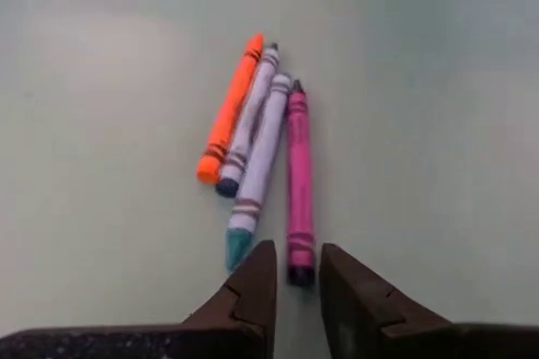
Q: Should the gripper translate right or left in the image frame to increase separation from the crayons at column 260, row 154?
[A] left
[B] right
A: B
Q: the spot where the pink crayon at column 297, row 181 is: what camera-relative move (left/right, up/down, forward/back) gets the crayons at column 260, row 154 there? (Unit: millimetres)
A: 12 millimeters to the right, 9 millimeters down, 7 millimeters back
